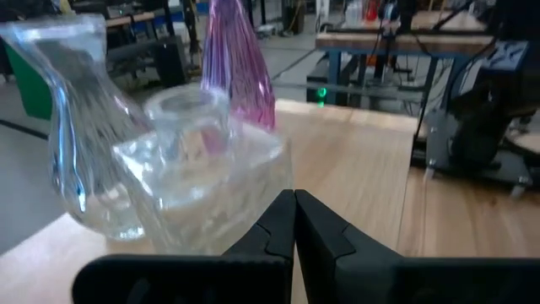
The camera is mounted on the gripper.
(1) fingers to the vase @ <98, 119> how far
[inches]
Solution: 3.9
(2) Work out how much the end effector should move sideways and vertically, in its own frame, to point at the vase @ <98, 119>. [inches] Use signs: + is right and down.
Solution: -3.6, -1.1
